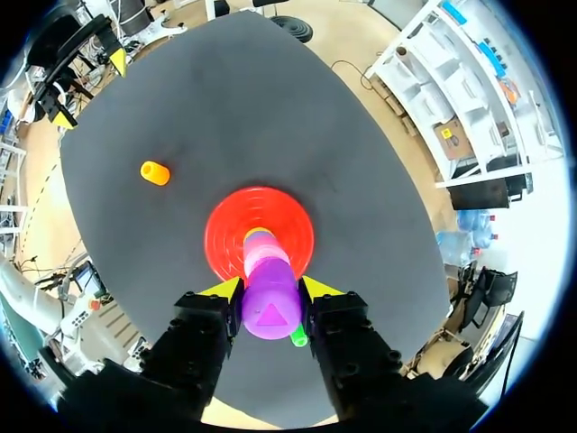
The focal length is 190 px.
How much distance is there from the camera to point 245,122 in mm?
306

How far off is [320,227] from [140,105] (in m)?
0.441

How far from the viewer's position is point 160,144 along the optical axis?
0.284 meters

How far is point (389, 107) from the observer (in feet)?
3.886

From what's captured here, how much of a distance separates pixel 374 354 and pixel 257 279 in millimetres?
71

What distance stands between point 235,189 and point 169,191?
0.386 ft

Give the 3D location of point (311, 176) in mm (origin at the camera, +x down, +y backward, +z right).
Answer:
(-58, -318, 58)

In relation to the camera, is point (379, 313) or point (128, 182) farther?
point (379, 313)

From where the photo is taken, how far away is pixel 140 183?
27.7 cm

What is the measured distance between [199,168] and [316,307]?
28.6cm

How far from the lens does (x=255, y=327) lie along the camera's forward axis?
77 mm

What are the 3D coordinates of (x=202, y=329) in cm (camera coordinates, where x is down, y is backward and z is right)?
(4.9, -6.3, -3.1)

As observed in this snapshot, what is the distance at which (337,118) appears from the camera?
0.329 meters

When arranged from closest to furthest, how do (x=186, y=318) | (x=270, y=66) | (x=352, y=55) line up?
(x=186, y=318)
(x=270, y=66)
(x=352, y=55)

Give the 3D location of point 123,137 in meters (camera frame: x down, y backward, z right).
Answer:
(-0.148, -0.271, -0.310)

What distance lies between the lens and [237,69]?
306 millimetres

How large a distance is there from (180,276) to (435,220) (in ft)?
5.796

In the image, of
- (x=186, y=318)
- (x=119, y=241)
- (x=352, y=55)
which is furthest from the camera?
(x=352, y=55)

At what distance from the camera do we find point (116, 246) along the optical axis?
26.5 cm

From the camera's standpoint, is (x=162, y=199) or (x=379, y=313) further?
(x=379, y=313)

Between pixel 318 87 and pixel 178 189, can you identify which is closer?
pixel 178 189

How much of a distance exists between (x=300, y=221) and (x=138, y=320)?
1.263 ft

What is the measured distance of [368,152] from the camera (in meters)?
0.335
